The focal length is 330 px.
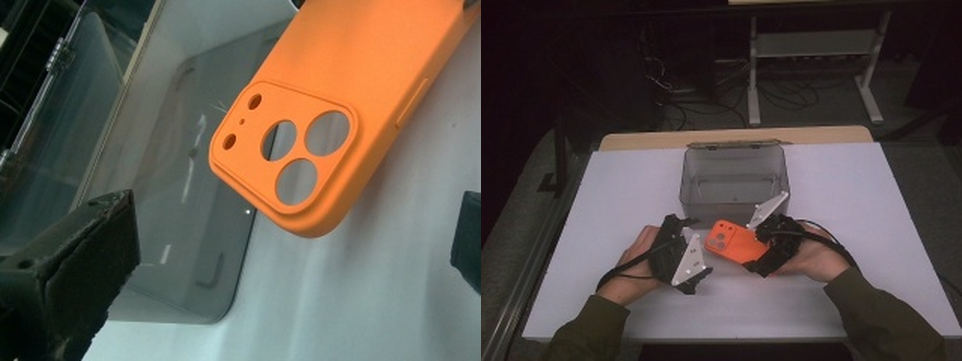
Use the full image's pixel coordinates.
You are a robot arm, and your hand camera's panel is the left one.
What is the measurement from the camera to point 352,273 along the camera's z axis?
0.493ft

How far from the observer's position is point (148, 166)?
31.5cm

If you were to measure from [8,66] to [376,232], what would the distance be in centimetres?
114.4

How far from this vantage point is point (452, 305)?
4.69 inches

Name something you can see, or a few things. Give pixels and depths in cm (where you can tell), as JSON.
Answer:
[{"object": "phone case", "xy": [339, 98], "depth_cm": 11.4}, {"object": "clear box", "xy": [166, 171]}]

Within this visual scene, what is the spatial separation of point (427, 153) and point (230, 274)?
0.127 metres

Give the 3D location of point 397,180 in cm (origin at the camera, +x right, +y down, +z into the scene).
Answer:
(7.5, 0.0, 15.1)

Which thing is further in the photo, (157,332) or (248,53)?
(248,53)

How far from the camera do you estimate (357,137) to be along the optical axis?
0.337 ft

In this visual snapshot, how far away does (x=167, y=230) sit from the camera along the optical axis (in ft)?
0.847

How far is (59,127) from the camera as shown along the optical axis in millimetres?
289

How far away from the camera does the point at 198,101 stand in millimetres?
296

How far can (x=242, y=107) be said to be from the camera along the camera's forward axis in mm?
145

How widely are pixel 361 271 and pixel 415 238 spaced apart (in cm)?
2.9

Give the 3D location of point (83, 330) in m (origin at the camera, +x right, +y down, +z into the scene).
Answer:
(-0.032, 0.030, 0.068)

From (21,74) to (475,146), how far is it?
5.999 feet

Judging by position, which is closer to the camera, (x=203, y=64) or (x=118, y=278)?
(x=118, y=278)

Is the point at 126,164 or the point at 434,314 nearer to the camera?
the point at 434,314
